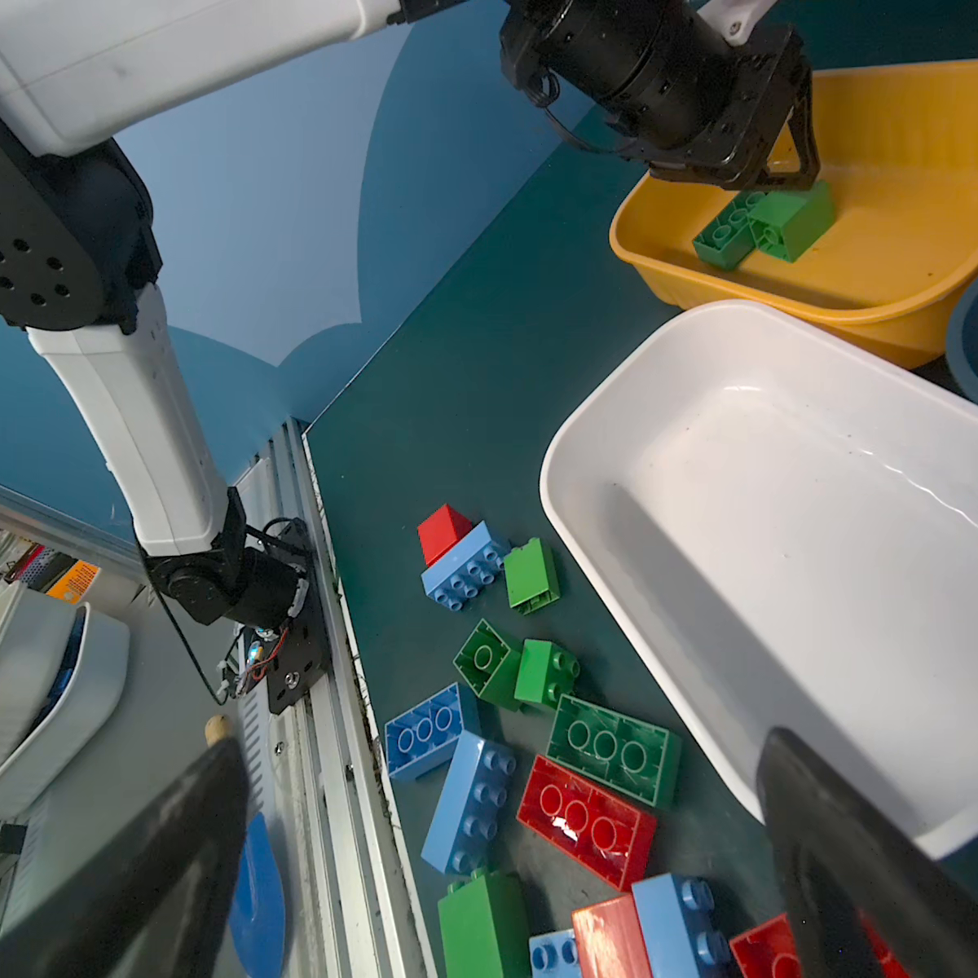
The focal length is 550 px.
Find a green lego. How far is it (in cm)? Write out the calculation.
Position in the image: (483, 925)
Edges: (439, 927), (526, 922)
Apparent span = sqrt((526 - 439)**2 + (927 - 922)**2) = 87 px
Real span ~ 4.3 cm
Distance = focal length * real span / apparent span = 550 * 4.3 / 87 = 27.2 cm
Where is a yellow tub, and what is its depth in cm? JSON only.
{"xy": [951, 144], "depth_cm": 32.7}
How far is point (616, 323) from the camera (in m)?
0.47
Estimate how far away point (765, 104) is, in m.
0.28
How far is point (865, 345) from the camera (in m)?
0.29
